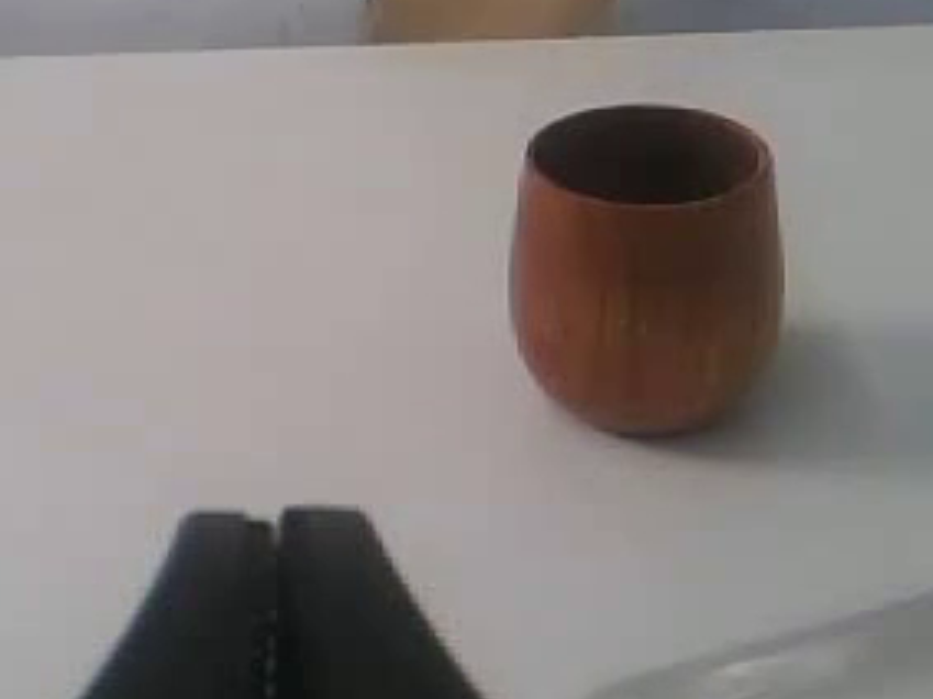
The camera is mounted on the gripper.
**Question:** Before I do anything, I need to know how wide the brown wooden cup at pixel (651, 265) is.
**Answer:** Approx. 7.0 centimeters

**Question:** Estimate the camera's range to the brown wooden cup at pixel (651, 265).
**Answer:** Approx. 41.4 centimeters

